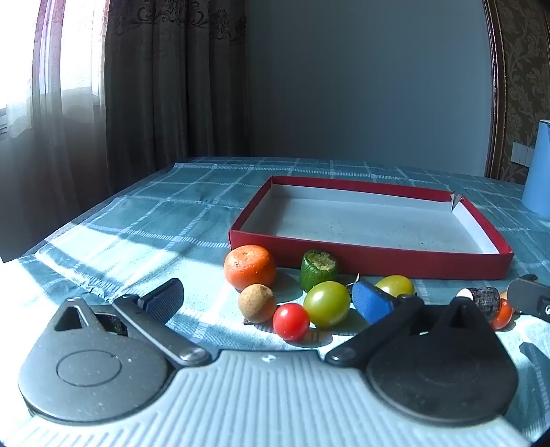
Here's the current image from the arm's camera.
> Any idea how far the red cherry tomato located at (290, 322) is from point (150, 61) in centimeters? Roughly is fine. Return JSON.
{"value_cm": 95}
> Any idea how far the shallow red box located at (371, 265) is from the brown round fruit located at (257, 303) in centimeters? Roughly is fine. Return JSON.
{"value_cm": 11}
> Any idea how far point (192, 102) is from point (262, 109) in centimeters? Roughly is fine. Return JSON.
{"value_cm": 46}
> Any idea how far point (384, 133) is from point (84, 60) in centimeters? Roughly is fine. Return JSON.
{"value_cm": 127}
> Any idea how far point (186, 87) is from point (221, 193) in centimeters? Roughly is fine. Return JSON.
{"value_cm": 74}
